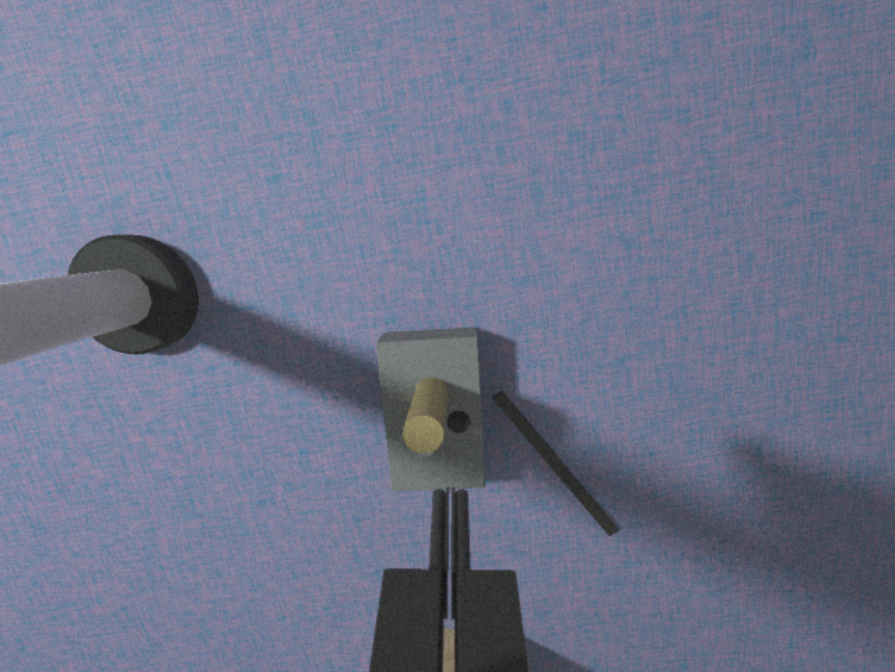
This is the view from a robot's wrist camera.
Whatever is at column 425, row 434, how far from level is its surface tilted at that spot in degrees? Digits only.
0

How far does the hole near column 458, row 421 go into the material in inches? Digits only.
1.1

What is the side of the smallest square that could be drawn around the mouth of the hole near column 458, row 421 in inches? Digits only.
0.7

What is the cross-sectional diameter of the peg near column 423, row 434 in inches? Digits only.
0.9

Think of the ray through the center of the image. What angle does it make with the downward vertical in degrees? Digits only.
13

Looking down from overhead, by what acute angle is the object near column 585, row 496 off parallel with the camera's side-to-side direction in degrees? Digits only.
50

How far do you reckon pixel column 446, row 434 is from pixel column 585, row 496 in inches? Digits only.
5.3

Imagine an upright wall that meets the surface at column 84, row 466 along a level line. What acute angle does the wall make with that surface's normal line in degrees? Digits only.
0

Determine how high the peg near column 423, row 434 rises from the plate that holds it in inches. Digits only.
2.7

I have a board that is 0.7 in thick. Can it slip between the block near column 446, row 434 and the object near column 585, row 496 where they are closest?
Nope.

